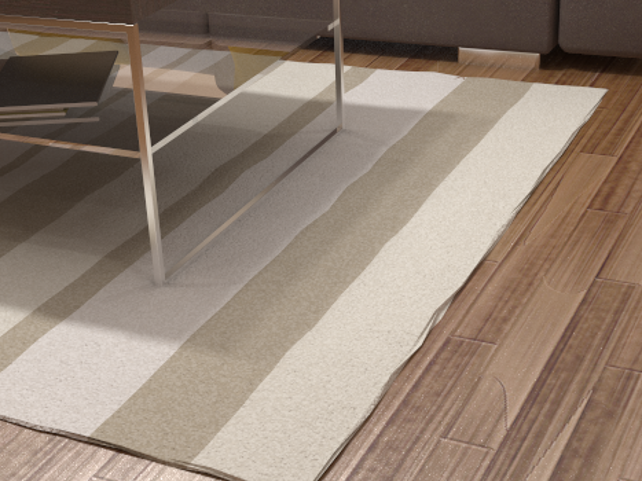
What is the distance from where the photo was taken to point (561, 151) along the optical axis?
277cm

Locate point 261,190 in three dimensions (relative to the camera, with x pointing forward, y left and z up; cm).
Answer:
(264, 13, 11)

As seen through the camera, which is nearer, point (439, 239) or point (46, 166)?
point (439, 239)

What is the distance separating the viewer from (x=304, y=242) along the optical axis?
2404 millimetres

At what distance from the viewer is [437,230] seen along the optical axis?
243 centimetres

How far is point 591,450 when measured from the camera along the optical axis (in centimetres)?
178

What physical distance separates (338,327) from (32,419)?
21.8 inches

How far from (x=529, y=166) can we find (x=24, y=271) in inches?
43.5

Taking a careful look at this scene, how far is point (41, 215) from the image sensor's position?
101 inches

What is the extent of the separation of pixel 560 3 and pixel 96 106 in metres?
1.36

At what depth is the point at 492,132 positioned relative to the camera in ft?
9.46

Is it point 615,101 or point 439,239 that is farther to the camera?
point 615,101

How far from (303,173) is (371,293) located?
0.58 meters

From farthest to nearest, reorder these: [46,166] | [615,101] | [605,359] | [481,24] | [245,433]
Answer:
[481,24], [615,101], [46,166], [605,359], [245,433]

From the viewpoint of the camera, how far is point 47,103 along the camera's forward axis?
236cm

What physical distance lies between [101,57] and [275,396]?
3.40ft

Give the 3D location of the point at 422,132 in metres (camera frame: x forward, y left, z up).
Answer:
(2.91, -0.23, 0.25)

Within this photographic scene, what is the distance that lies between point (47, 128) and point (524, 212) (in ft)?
3.16

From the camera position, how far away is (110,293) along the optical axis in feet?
7.35

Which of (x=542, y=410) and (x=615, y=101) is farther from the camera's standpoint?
(x=615, y=101)

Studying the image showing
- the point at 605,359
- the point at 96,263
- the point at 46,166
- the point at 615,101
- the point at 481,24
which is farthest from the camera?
the point at 481,24

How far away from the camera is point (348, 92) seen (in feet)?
10.4

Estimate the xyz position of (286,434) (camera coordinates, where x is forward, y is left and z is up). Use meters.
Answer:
(1.81, 0.05, -0.29)
